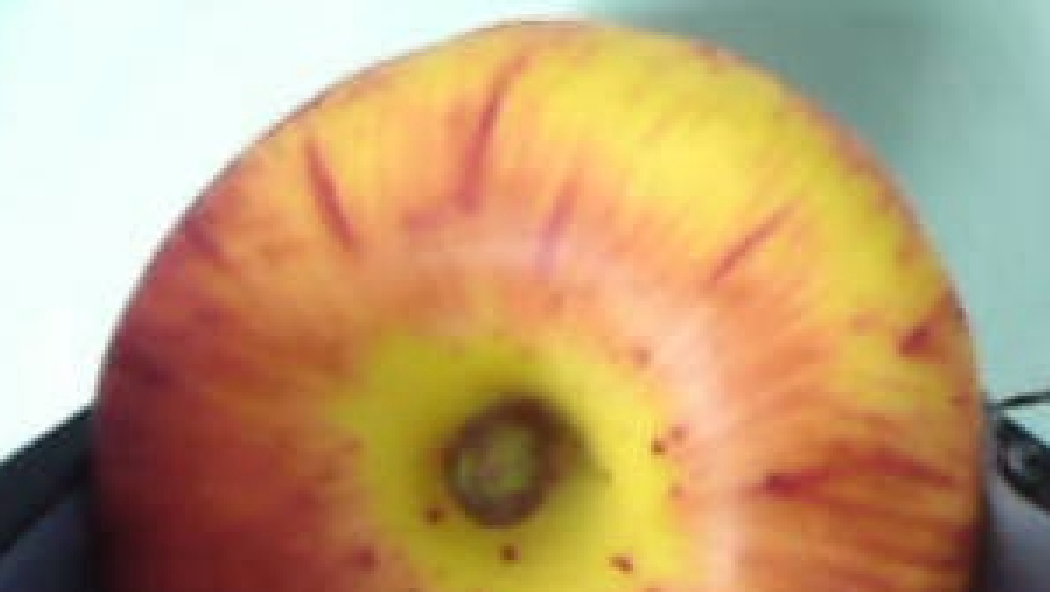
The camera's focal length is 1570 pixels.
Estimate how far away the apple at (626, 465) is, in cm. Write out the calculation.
Physical size ≈ 6.3 cm
Opposite edges: (100, 519), (977, 430)
Apparent size = √((977 − 100)² + (519 − 430)²) = 882 px
Distance from the camera = focal length × physical size / apparent size = 1570 × 6.3 / 882 = 11.2 cm
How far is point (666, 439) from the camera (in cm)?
10.5
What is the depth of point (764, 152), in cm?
11.1
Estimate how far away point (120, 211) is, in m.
0.19
